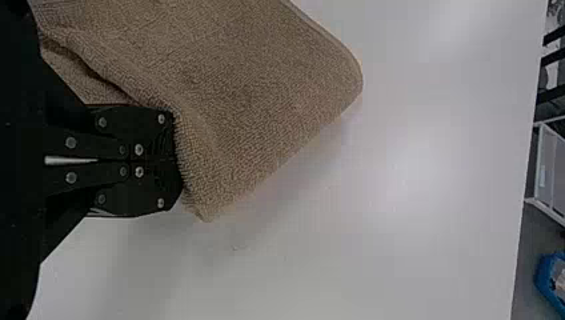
Q: The surface at column 527, row 270 from the surface at column 473, row 218, distance?
A: 166.6 centimetres.
Q: How far is the surface at column 91, row 150 from me, looking through this camera?
A: 11.7 centimetres.
Q: Is the surface at column 473, row 218 farther from the camera than the surface at column 379, row 282? Reply YES or NO.
A: YES.
